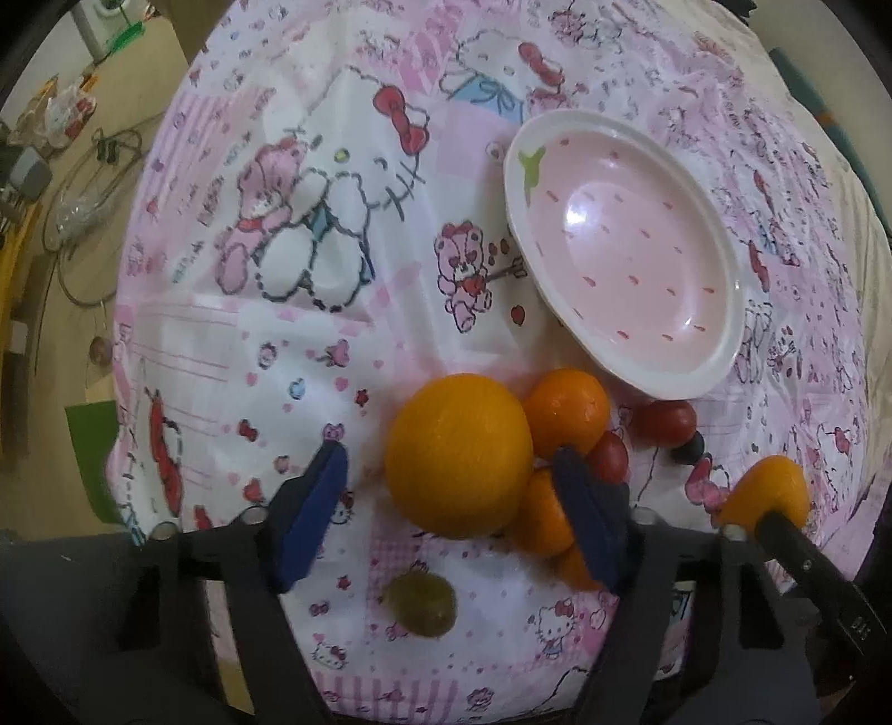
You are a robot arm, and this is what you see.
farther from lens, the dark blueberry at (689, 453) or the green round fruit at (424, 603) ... The dark blueberry.
